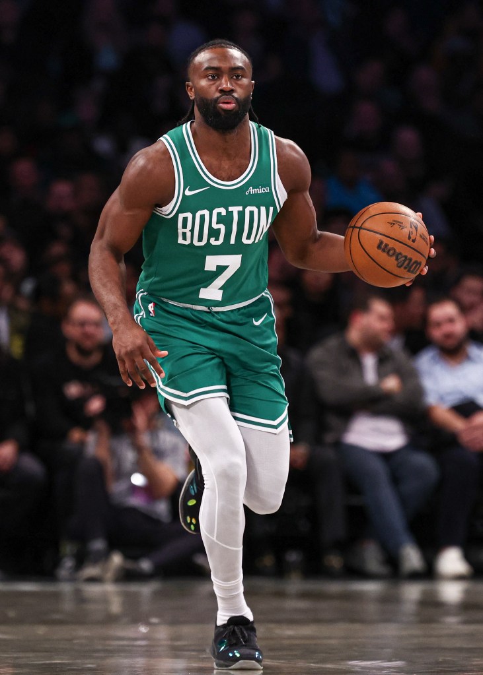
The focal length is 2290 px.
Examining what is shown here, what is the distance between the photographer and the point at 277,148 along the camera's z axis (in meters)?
8.57

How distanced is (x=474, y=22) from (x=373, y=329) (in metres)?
9.42

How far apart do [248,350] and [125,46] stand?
14768 mm

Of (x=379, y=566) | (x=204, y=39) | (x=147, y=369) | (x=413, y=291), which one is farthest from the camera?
(x=204, y=39)

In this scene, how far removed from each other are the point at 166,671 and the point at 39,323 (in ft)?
27.1

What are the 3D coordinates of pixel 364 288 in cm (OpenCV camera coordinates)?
(89, -36, 1658)

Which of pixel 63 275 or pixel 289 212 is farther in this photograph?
pixel 63 275

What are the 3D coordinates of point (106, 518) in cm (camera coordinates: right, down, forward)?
(-84, 113, 1436)

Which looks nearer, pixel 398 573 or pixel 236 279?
pixel 236 279

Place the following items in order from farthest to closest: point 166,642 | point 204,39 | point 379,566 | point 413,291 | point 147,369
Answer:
point 204,39
point 413,291
point 379,566
point 166,642
point 147,369

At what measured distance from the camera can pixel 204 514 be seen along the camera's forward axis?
26.6 feet

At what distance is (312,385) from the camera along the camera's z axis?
1544 cm

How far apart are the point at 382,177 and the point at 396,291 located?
4.14 m

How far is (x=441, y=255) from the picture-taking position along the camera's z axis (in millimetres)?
19500

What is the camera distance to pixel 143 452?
565 inches

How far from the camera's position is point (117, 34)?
22844 mm

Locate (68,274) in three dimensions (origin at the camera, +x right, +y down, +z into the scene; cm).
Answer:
(-129, -47, 1705)

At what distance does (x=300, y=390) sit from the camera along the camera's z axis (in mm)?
15453

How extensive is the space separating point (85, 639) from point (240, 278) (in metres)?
1.71

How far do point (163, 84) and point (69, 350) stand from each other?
6928 mm

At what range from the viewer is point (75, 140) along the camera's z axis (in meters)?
20.4

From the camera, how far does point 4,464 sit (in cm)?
1430
